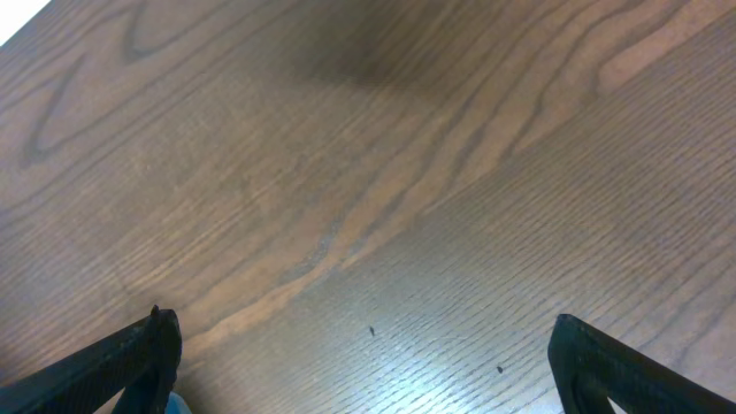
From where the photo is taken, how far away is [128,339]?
0.249 ft

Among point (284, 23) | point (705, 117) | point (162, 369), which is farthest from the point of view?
point (284, 23)

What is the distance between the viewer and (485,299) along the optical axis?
262mm

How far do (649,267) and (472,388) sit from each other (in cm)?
14.4

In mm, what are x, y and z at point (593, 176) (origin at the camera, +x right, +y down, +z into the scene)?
(154, -19, 250)

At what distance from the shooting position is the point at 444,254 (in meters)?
0.27

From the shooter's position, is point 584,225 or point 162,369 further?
point 584,225

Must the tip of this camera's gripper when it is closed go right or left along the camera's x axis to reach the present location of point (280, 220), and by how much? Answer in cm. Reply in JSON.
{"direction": "left", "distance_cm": 6.6}

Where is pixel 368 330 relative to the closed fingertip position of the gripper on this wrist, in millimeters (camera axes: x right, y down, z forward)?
(3, 59, 183)

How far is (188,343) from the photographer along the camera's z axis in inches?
12.06

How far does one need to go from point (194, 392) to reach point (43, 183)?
0.765 feet

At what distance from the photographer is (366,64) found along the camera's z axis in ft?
0.92

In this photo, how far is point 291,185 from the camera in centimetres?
29.1

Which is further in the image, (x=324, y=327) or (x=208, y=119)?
(x=208, y=119)

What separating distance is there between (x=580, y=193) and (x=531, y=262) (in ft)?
0.19

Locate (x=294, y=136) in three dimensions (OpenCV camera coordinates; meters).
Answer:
(-0.054, -0.054, 0.291)

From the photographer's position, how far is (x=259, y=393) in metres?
0.29

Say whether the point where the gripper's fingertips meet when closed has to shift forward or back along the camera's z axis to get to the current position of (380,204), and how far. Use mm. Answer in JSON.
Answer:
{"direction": "forward", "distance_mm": 182}

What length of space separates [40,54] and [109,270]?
0.21 meters

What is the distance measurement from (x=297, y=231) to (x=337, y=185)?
0.05 m

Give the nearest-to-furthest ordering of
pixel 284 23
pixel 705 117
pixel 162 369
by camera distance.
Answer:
pixel 162 369
pixel 705 117
pixel 284 23

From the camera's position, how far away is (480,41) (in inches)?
10.44

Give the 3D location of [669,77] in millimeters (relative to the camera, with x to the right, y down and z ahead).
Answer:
(200, -84, 242)

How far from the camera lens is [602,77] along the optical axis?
0.819 feet

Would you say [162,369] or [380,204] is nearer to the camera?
[162,369]

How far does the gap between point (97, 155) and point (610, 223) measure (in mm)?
410

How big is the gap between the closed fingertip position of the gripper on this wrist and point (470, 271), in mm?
186
